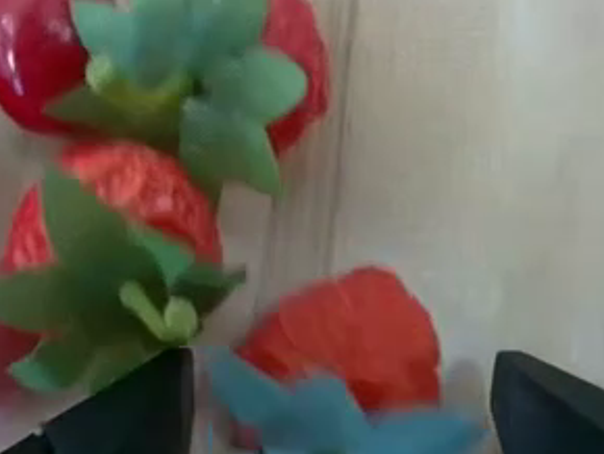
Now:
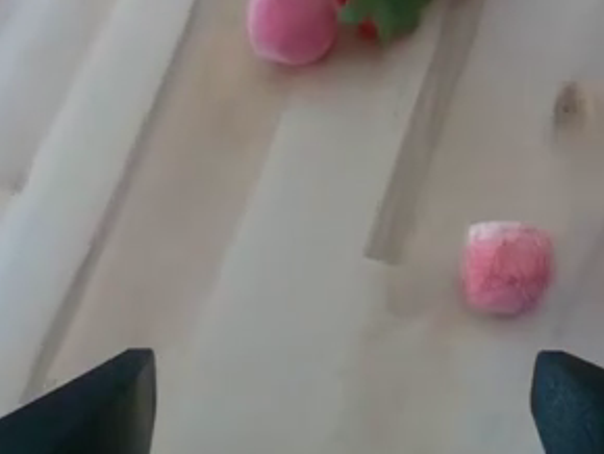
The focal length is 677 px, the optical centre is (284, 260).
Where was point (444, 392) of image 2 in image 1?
out of view
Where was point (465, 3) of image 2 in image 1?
[296, 239]
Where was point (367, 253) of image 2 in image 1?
out of view
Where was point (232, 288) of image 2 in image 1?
out of view
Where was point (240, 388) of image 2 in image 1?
out of view
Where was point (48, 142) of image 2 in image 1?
out of view
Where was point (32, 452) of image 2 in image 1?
on the gripper
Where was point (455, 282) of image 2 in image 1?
out of view
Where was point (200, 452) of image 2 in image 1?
out of view
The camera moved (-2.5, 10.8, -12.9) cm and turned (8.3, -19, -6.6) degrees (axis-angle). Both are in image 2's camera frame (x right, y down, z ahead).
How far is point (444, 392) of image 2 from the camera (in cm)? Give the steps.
In image 1: out of view, so can't triangulate
Estimated depth ≈ 19.5 cm
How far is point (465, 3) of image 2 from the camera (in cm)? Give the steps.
In image 1: (296, 239)
Lens distortion: small
Without the rotation = (296, 239) rotated by (-8.3, 19, 6.6) degrees = (528, 355)
Shift in y = 355 - 3 = 352 px
Pixels from centre = 355 - 260 = 95 px
Depth = (focal length × move down - pixels from centre × move ahead) / shift = (677 × 10.8 - 95 × (-12.9)) / 352 = (7311.6 - (-1225.5)) / 352 = 8537.1 / 352 = 24.3 cm
